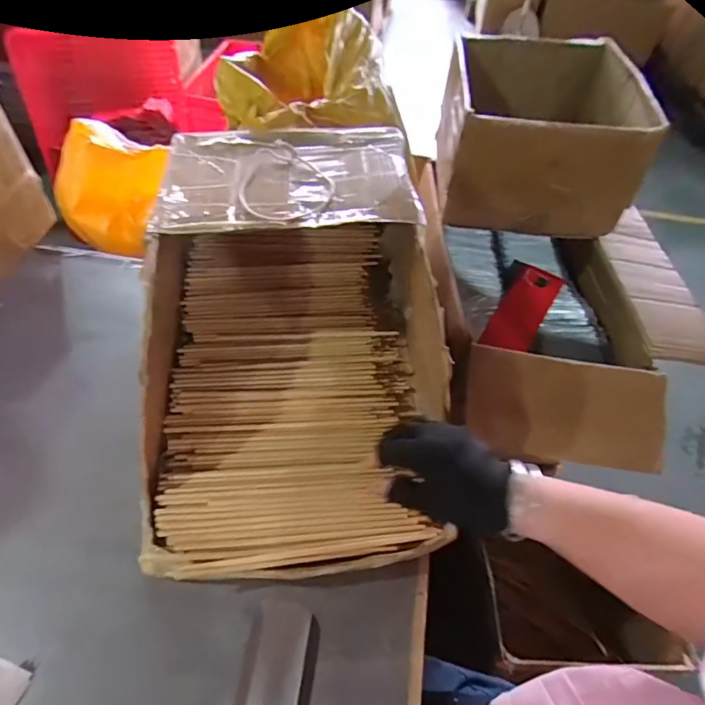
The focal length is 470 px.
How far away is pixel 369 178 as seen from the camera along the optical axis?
0.54 metres

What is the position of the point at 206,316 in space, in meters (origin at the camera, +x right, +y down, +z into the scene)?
(-0.195, -0.048, 0.626)

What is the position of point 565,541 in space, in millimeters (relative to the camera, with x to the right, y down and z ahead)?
(169, 150, 372)

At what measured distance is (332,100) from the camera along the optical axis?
0.72m

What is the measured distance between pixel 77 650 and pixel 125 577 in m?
0.07

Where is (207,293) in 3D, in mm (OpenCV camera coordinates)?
(-195, -80, 630)

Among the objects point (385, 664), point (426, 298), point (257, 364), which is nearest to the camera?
point (385, 664)

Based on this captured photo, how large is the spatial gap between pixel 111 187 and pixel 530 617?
132.8cm

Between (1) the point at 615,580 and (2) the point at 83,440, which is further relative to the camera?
(2) the point at 83,440

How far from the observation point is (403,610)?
45.7 cm

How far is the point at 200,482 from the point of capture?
18.37 inches

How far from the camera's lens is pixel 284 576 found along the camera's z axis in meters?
0.44

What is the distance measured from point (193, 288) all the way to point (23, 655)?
42.2 cm

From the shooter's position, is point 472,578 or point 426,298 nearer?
point 426,298

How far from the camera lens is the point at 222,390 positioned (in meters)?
0.55

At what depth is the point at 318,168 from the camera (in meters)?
0.57

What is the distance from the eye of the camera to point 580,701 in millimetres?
362

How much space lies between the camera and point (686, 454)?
1.55 metres

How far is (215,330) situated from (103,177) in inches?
27.63

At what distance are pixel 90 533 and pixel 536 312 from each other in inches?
27.59

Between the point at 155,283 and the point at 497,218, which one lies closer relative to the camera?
the point at 155,283

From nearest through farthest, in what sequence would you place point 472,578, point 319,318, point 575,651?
point 319,318 → point 472,578 → point 575,651

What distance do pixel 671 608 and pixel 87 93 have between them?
245.8 centimetres
